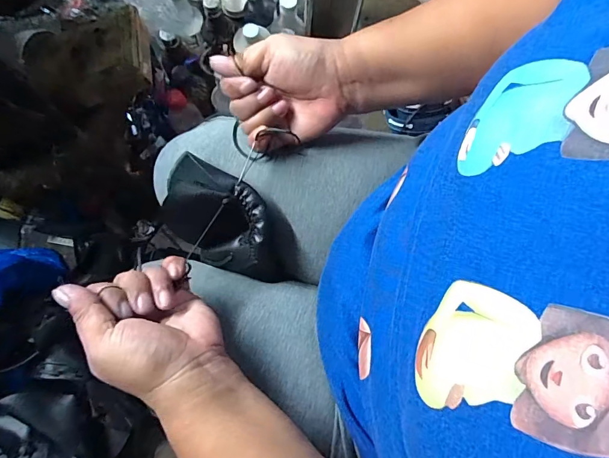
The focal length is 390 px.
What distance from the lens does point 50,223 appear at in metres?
0.731

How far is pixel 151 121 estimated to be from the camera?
2.460ft

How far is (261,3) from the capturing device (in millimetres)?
745

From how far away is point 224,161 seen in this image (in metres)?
0.364

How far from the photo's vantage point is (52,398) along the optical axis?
0.600m

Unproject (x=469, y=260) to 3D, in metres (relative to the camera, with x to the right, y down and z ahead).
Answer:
(0.069, 0.013, 0.163)

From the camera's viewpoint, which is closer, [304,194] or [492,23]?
[492,23]

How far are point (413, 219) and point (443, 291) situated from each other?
6.0 centimetres

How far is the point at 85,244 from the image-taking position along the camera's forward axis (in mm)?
704

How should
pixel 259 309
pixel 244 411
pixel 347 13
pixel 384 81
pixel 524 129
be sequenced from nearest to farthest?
pixel 524 129 → pixel 244 411 → pixel 384 81 → pixel 259 309 → pixel 347 13

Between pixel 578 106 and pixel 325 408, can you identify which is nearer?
pixel 578 106

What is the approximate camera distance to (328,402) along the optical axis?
0.318 meters

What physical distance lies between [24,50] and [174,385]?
53.2 cm

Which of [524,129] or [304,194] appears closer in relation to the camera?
[524,129]

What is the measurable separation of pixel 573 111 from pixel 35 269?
738mm

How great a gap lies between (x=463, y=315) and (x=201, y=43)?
2.637 ft

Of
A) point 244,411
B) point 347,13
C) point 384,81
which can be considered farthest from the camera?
point 347,13

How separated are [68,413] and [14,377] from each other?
0.373 feet

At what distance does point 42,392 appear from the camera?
594mm

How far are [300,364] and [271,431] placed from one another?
8.1 cm

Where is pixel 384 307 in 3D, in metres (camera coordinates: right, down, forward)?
(0.046, 0.045, 0.224)

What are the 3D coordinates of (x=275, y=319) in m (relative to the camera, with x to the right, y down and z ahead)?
(-0.026, 0.079, 0.346)

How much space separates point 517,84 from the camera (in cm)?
16.9
